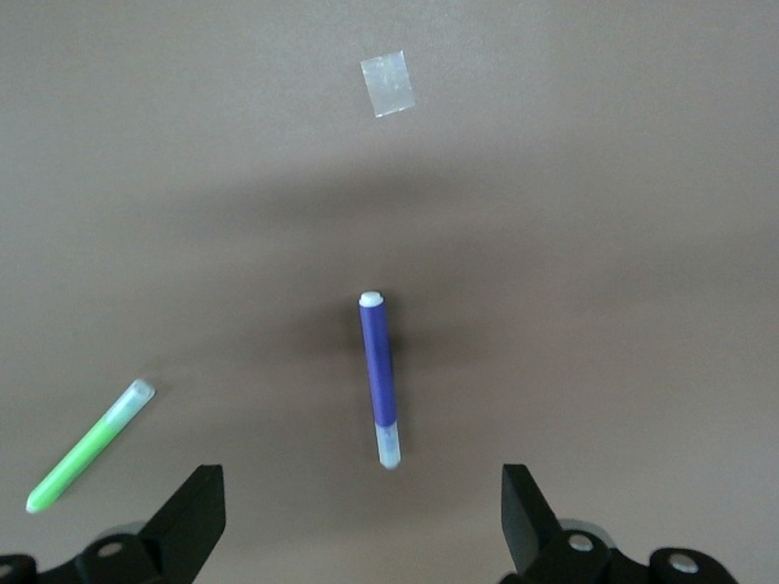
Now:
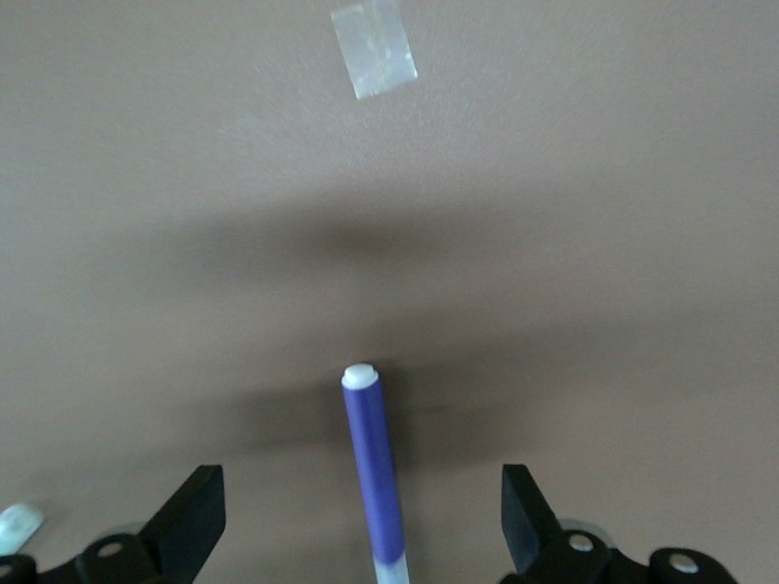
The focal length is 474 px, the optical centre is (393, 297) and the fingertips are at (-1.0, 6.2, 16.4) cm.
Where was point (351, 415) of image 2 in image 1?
[364, 323]
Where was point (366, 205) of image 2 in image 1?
[377, 184]
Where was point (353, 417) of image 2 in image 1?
[365, 324]
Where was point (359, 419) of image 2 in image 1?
[370, 326]
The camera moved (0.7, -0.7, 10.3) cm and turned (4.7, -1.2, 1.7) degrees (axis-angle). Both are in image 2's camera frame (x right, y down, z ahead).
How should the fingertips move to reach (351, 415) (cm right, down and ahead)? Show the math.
Same point in image 1: (364, 323)
Lens distortion: small
Corrected for the turn = (364, 323) rotated by (-4.7, 1.2, -1.7) degrees = (375, 363)
Disparity in y = 363 - 415 = -52 px
Pixels from centre = 363 - 297 = 66 px
Depth = (focal length · move down - pixels from centre · move ahead) / disparity = (474 · (-0.7) - 66 · 10.3) / (-52) = (-331.8 - 679.8) / (-52) = -1011.6 / (-52) = 19.5 cm
Right of the camera = (x - centre x) · depth / focal length = (351 - 393) · 19.5 / 474 = -1.7 cm
Down from the camera = (y - centre y) · depth / focal length = (415 - 297) · 19.5 / 474 = 4.9 cm
From the fingertips = (right, down, depth) - fingertips = (-1.7, 4.9, 19.5) - (-1.0, 6.2, 16.4) = (-0.7, -1.3, 3.1) cm
Between the fingers? no
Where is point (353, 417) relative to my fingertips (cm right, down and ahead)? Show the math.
Same point in image 1: (365, 324)
Lens distortion: small
Corrected for the turn = (365, 324) rotated by (-4.7, 1.2, -1.7) degrees = (376, 364)
Disparity in y = 364 - 417 = -53 px
Pixels from centre = 364 - 297 = 67 px
Depth = (focal length · move down - pixels from centre · move ahead) / disparity = (474 · (-0.7) - 67 · 10.3) / (-53) = (-331.8 - 690.1) / (-53) = -1021.9 / (-53) = 19.3 cm
Right of the camera = (x - centre x) · depth / focal length = (353 - 393) · 19.3 / 474 = -1.6 cm
Down from the camera = (y - centre y) · depth / focal length = (417 - 297) · 19.3 / 474 = 4.9 cm
From the fingertips = (right, down, depth) - fingertips = (-1.6, 4.9, 19.3) - (-1.0, 6.2, 16.4) = (-0.6, -1.3, 2.9) cm
Between the fingers? no
